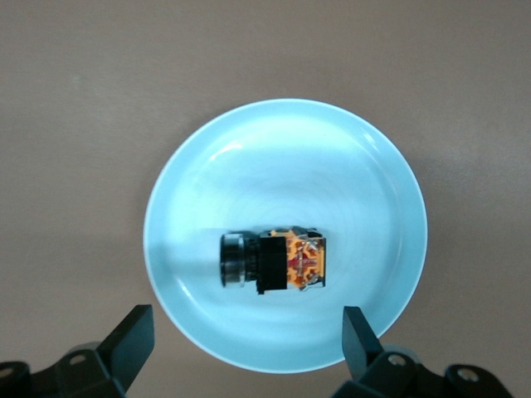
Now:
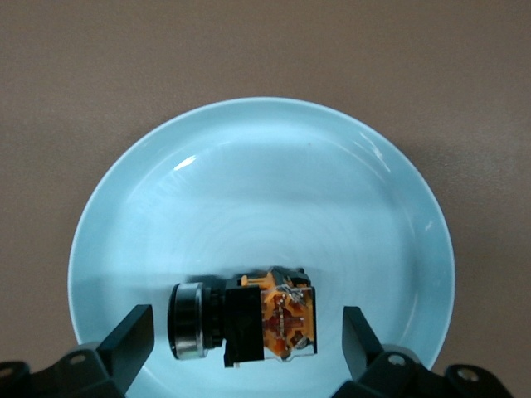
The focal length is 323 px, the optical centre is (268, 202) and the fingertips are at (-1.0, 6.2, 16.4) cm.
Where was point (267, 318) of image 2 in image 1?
[290, 259]
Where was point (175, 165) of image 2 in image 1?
[223, 146]
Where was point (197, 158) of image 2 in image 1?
[240, 142]
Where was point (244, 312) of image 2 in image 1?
[274, 255]
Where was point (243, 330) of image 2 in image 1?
[272, 268]
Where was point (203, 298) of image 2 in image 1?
[244, 245]
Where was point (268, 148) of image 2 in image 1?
[294, 136]
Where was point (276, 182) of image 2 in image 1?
[299, 163]
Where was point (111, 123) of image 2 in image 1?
[177, 113]
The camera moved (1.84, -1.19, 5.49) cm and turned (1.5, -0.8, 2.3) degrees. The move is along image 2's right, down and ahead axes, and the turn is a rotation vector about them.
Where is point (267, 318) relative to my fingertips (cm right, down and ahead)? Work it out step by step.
Same point in image 1: (290, 259)
Lens distortion: small
Without the rotation = (290, 259) rotated by (-1.5, 0.8, -2.3) degrees = (297, 267)
Disparity in y = 267 - 318 = -51 px
Pixels from centre = 267 - 202 = 65 px
Depth = (focal length * move down - pixels from centre * move ahead) / disparity = (323 * (-1.19) - 65 * 5.49) / (-51) = (-384.37 - 356.85) / (-51) = -741.22 / (-51) = 14.5 cm
Right of the camera = (x - centre x) * depth / focal length = (267 - 268) * 14.5 / 323 = 0.0 cm
Down from the camera = (y - centre y) * depth / focal length = (318 - 202) * 14.5 / 323 = 5.2 cm
From the fingertips = (right, down, depth) - fingertips = (0.0, 5.2, 14.5) - (-1.0, 6.2, 16.4) = (1.0, -1.0, -1.9) cm
Would the fingertips close on that exact spot? maybe
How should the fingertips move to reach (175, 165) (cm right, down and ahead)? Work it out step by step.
Same point in image 1: (223, 146)
Lens distortion: small
Without the rotation = (223, 146) rotated by (-1.5, 0.8, -2.3) degrees = (226, 157)
Disparity in x = 226 - 175 = 51 px
Pixels from centre = 226 - 268 = -42 px
Depth = (focal length * move right - pixels from centre * move ahead) / disparity = (323 * 1.84 - (-42) * 5.49) / 51 = (594.32 - (-230.58)) / 51 = 824.9 / 51 = 16.2 cm
Right of the camera = (x - centre x) * depth / focal length = (175 - 268) * 16.2 / 323 = -4.7 cm
Down from the camera = (y - centre y) * depth / focal length = (165 - 202) * 16.2 / 323 = -1.9 cm
From the fingertips = (right, down, depth) - fingertips = (-4.7, -1.9, 16.2) - (-1.0, 6.2, 16.4) = (-3.7, -8.1, -0.2) cm
Would the fingertips close on that exact spot? no
